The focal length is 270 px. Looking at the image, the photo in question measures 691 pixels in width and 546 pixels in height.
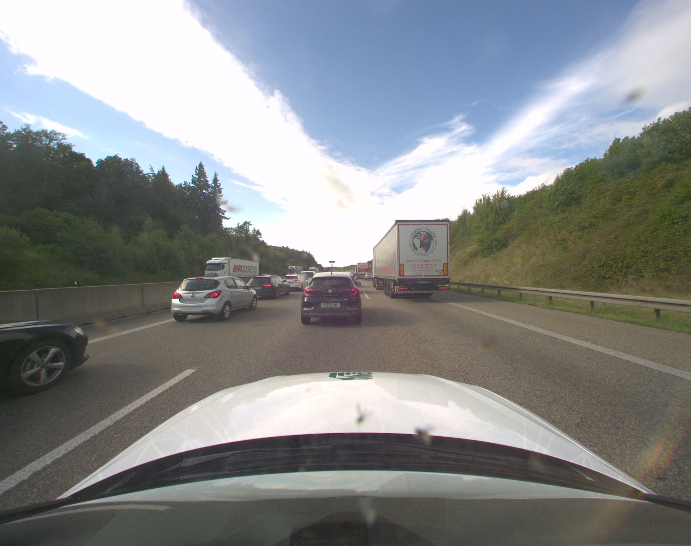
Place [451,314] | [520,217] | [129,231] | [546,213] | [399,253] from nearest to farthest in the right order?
[451,314] → [399,253] → [546,213] → [520,217] → [129,231]

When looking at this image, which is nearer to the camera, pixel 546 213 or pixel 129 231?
pixel 546 213

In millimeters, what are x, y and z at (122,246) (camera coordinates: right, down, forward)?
(-31493, -3631, 37896)

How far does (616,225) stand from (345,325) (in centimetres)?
1783

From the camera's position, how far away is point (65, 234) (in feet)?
102

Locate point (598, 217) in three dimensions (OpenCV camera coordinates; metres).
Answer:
(18.58, -4.00, 19.33)

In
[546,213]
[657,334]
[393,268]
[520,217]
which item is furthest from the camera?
[520,217]

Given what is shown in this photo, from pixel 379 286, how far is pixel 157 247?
39874mm

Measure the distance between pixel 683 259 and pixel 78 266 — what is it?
49187 mm

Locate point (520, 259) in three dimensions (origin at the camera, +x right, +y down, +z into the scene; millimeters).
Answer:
(15306, -1132, 23174)

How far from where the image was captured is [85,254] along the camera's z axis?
3135 centimetres

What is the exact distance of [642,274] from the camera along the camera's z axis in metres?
11.2

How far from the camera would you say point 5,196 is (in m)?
48.1

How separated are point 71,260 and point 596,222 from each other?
167 ft

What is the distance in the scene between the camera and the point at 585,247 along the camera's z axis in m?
15.3

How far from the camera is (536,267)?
1979 centimetres

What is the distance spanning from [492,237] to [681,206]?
18.5m

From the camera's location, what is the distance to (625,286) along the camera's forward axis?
11671mm

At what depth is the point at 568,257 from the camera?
1584cm

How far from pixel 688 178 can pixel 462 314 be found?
41.7 feet

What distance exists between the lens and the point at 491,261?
28492mm

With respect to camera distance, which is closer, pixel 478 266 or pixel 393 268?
pixel 393 268

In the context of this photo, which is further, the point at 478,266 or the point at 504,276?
the point at 478,266
